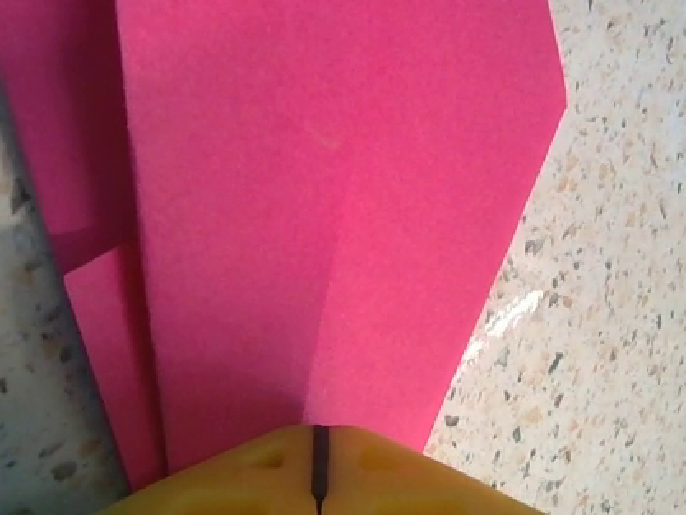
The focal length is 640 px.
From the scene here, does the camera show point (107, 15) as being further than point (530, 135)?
No

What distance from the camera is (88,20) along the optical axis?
62 mm

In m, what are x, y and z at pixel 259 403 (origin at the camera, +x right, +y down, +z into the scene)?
(-0.011, 0.019, 0.083)

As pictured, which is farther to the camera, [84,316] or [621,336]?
[621,336]

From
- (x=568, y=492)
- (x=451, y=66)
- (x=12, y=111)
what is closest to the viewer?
(x=12, y=111)

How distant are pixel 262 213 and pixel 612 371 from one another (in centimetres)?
11.5

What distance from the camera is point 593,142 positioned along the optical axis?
0.455ft

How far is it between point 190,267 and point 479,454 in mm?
79

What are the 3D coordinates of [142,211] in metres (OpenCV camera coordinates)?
(-0.022, -0.005, 0.068)

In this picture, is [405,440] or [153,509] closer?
[153,509]

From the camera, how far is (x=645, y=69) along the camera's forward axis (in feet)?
0.49

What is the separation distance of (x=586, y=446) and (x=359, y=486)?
0.10 meters

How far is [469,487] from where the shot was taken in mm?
72

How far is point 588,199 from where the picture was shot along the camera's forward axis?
0.460 ft

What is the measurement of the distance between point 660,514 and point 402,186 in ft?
0.49

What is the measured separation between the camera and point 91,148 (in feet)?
0.21

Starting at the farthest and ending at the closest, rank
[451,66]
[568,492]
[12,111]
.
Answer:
1. [568,492]
2. [451,66]
3. [12,111]

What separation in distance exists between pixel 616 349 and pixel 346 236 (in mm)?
96

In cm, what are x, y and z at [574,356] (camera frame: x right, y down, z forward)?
(5.1, 2.2, 14.6)

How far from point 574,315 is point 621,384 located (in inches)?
1.27

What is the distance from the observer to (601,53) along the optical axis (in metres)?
0.14

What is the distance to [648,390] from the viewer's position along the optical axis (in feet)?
0.57

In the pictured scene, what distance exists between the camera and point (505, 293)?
125 mm
